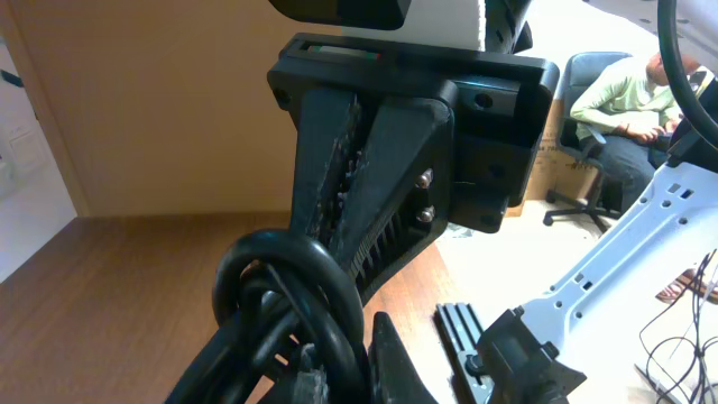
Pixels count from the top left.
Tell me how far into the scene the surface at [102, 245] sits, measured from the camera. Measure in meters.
approx. 0.740m

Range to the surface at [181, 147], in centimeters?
approx. 78.8cm

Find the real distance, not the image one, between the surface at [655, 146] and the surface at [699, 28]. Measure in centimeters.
approx. 229.7cm

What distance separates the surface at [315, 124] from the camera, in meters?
approx. 0.121m

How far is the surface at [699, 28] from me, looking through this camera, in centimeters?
approx. 21.2cm

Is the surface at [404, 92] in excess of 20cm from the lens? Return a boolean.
false

